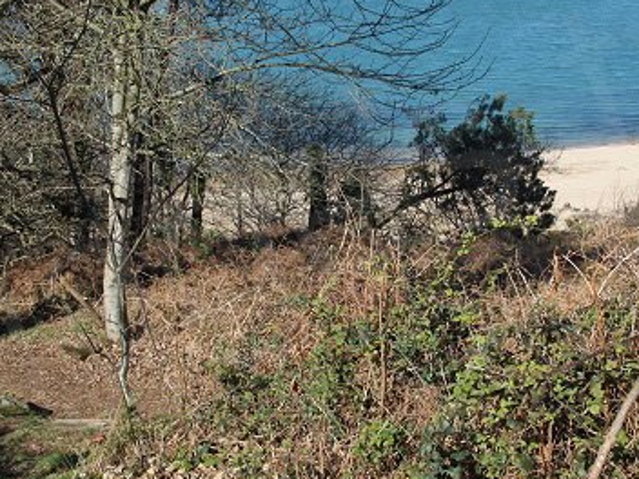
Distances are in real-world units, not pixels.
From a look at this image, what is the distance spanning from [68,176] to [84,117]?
1.56m

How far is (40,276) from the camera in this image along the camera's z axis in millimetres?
14116

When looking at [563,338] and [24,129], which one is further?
[24,129]

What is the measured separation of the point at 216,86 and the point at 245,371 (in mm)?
4616

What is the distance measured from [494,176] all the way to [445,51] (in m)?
22.6

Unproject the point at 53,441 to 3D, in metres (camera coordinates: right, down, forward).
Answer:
(-2.28, 1.74, 8.27)

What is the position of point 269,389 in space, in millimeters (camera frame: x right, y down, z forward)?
(-336, 1009, 6467)

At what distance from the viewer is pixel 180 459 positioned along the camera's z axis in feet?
21.0

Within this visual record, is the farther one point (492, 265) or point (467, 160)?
point (467, 160)

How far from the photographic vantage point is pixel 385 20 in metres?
11.3

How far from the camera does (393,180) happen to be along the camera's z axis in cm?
1564

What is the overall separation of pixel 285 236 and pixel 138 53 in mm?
5572

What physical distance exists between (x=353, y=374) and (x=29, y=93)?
8677 millimetres

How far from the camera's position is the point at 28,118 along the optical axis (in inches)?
507

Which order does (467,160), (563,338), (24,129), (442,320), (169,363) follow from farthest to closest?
(467,160) → (24,129) → (169,363) → (442,320) → (563,338)

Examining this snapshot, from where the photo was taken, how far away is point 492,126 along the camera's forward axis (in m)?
16.3

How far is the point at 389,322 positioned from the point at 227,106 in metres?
5.21

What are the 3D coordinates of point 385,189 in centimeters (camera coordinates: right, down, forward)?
(105, -79, 1509)

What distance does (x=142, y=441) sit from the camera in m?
6.59

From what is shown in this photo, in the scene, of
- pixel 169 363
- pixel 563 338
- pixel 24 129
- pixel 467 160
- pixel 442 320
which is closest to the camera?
pixel 563 338

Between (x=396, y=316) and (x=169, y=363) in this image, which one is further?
(x=169, y=363)

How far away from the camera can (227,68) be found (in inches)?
407

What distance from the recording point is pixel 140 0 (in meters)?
10.0
